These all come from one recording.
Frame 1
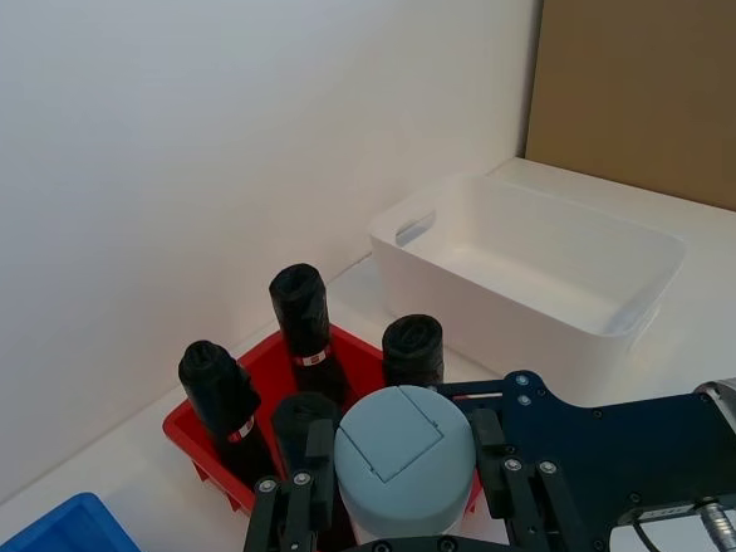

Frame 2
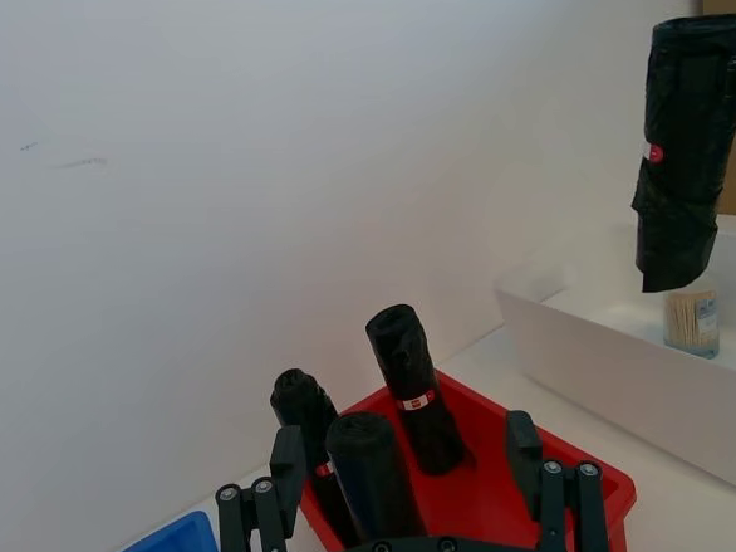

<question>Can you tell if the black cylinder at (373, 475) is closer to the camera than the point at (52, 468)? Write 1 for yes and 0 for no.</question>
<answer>1</answer>
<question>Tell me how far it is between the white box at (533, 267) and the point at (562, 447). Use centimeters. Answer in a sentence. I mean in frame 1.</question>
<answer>A straight line from the white box at (533, 267) to the point at (562, 447) would be 47.2 centimetres long.</answer>
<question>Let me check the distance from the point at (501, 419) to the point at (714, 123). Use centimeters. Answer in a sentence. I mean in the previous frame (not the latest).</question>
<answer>The point at (714, 123) lies at a distance from the point at (501, 419) of about 75.8 centimetres.</answer>
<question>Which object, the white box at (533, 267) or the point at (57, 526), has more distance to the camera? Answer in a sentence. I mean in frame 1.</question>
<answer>Comparing the point at (57, 526) and the white box at (533, 267), the more distant object is the white box at (533, 267).</answer>
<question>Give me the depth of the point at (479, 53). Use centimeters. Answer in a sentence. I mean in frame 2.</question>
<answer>The range from the camera to the point at (479, 53) is 58.2 centimetres.</answer>
